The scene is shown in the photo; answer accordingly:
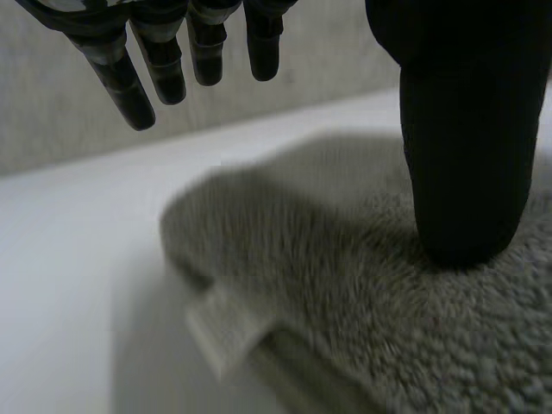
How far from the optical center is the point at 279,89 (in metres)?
0.68

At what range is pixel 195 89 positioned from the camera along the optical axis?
0.62 m

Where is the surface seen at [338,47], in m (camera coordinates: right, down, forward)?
(0.129, -0.338, 0.703)

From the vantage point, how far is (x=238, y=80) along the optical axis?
0.65 m

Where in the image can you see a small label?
(225, 331)

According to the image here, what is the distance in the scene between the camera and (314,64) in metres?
0.69

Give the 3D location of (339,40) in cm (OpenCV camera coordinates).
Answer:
(13.0, -35.1, 69.9)

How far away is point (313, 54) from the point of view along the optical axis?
68.6 cm

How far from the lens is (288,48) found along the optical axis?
0.66 meters

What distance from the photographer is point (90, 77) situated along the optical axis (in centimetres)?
55.5

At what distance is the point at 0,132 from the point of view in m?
0.53
